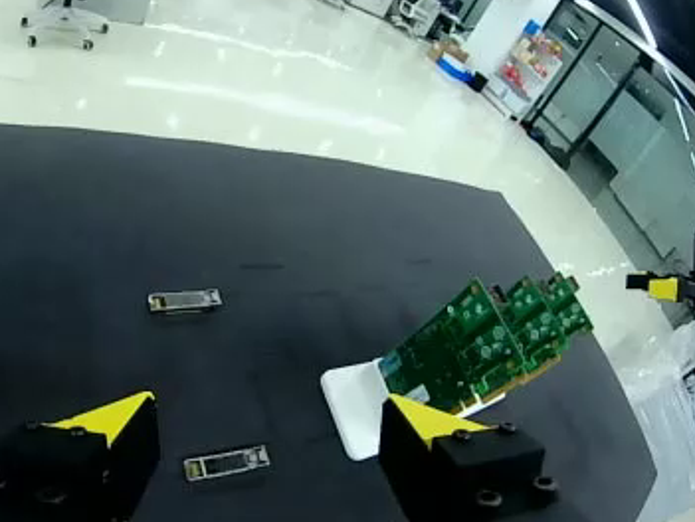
**From this vantage point, how far off is pixel 189,141? Reply in plain English.**
Around 0.444 meters.

**Of pixel 329,392 and pixel 331,285, which has the smaller depth? Reply in plain English.**
Closer: pixel 329,392

**For pixel 284,14 and pixel 549,109, which is farther from the camera? Reply in plain English.**
Pixel 549,109 lies farther out.

**Report the point-to-point distance between pixel 331,285 and pixel 523,54. Reply in plain English.**
About 6.412 meters.

